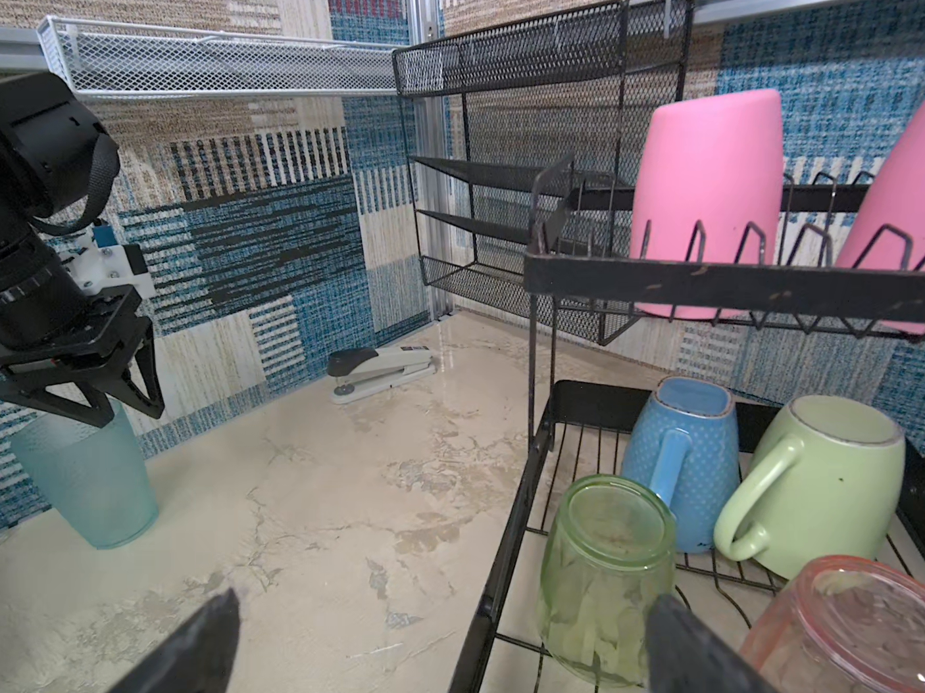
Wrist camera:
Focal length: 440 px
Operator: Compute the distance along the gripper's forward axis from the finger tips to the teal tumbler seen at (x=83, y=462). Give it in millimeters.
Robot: Roughly 233 mm
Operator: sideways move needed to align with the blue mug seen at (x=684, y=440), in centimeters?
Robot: 16.1 cm right
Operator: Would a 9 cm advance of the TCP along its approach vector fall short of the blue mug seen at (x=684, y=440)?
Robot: Yes
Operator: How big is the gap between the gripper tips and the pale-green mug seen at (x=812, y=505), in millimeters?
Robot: Roughly 305 mm
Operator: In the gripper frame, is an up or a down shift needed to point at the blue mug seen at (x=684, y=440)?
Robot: Down
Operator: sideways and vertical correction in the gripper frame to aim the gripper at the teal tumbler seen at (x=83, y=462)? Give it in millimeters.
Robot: 299 mm left; 136 mm down
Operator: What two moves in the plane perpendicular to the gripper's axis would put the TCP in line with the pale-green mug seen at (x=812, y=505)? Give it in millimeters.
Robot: 236 mm right; 110 mm down
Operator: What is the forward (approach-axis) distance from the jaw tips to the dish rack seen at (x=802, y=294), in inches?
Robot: Roughly 4.3 in
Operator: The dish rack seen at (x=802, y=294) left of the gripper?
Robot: No
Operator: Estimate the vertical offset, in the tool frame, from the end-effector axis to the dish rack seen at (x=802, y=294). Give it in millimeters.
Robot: 36 mm up
